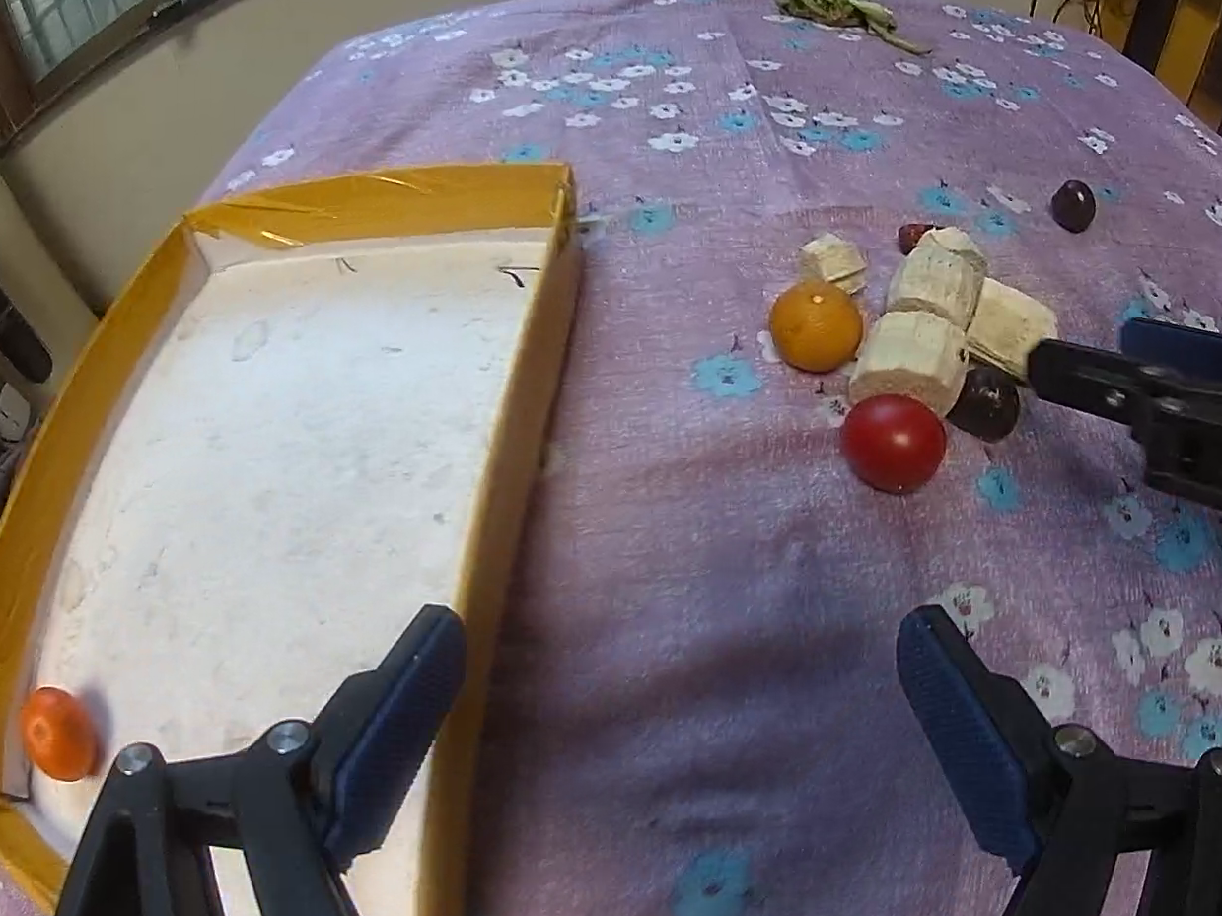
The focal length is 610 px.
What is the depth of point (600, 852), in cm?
13.1
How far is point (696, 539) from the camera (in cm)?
17.9
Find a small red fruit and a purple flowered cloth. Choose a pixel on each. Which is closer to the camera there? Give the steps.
Small red fruit: pixel (894, 439), depth ≈ 17.2 cm
Purple flowered cloth: pixel (724, 840), depth ≈ 13.2 cm
Depths: 13.2 < 17.2
Closer to the camera: purple flowered cloth
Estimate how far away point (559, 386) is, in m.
0.213
